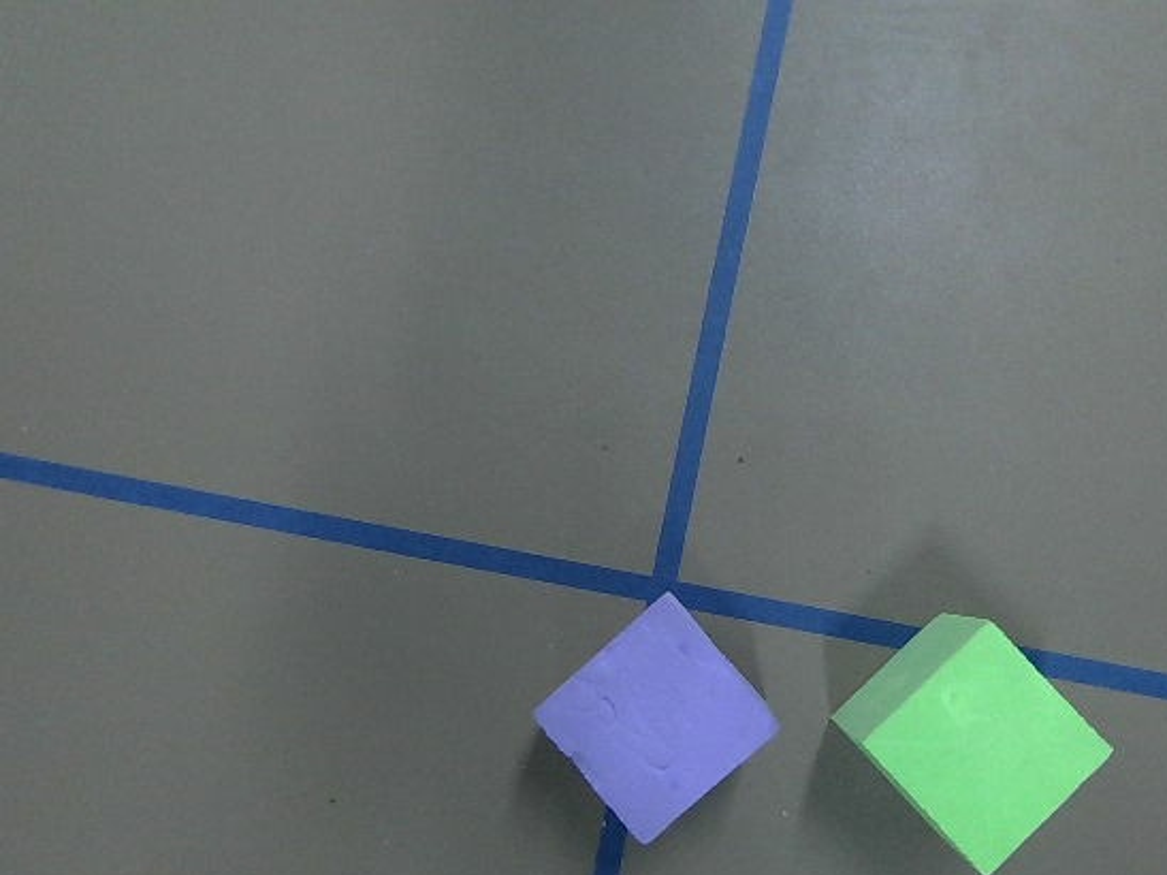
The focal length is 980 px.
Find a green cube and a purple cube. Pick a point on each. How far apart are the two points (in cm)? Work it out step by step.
Green cube: pixel (978, 741), depth ≈ 32.5 cm
Purple cube: pixel (656, 720), depth ≈ 32.7 cm
Offset across the image ≈ 10.7 cm
Depth offset = 32.7 - 32.5 = 0.2 cm
Total distance = √(offset across the image² + depth offset²) = √(10.7² + 0.2²) = 10.7 cm
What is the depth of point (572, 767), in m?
0.384
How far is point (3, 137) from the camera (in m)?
0.398
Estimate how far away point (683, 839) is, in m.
0.382
